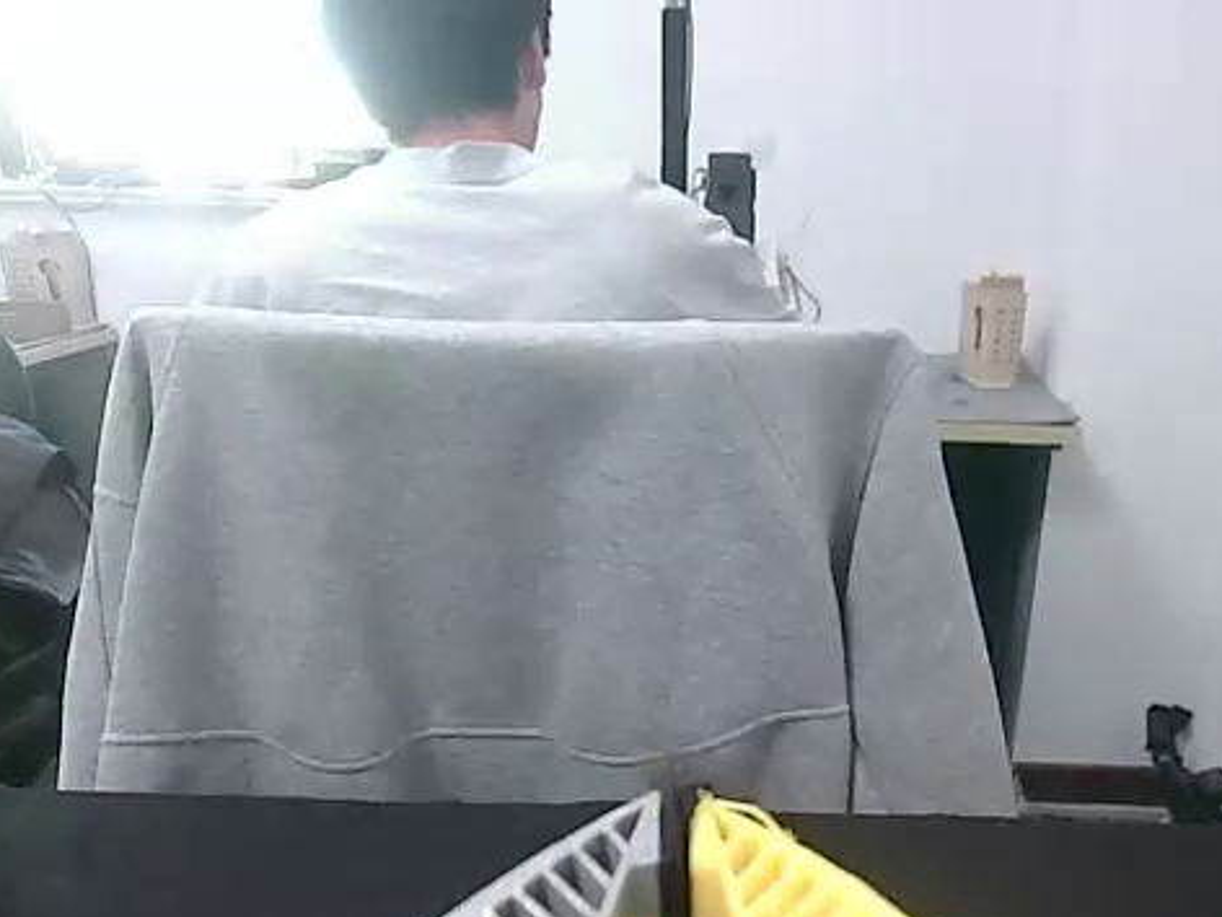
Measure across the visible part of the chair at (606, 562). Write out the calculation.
True size ~ 55.1 cm
Edge pixels: (90, 548), (967, 573)
Size in the image = sqrt((967 - 90)**2 + (573 - 548)**2) = 877 px
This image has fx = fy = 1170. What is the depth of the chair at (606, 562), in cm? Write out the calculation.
Depth = focal length * true size / size in the image = 1170 * 55.1 / 877 = 73.5 cm
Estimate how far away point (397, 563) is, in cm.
71.7
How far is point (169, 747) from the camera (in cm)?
71.5
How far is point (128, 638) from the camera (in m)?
0.691
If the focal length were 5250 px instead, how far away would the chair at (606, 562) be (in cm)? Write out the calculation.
Depth = focal length * true size / size in the image = 5250 * 55.1 / 877 = 329.8 cm
